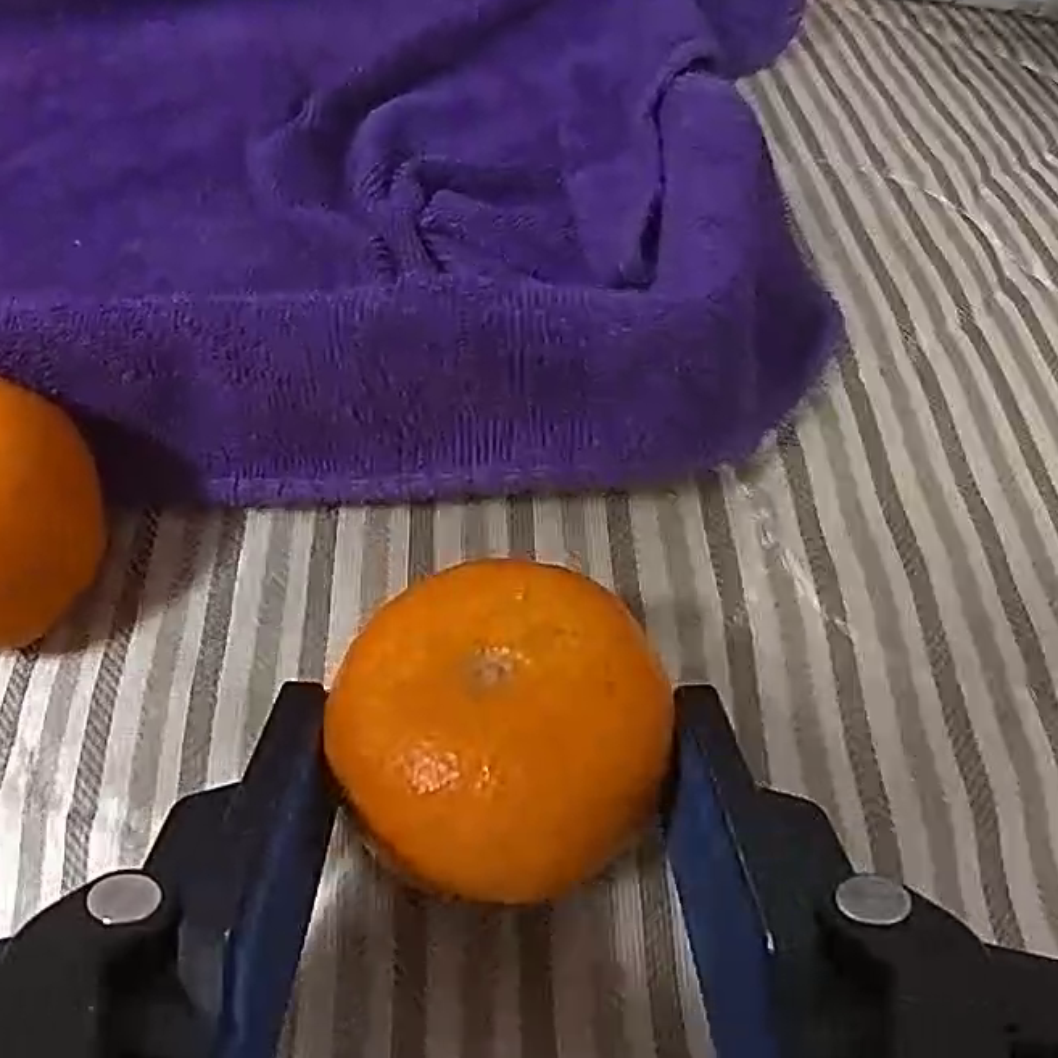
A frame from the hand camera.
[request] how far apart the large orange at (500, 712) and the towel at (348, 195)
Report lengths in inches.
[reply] around 5.5 in
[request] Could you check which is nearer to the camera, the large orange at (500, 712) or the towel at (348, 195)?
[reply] the large orange
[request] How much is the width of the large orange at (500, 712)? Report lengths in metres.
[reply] around 0.035 m
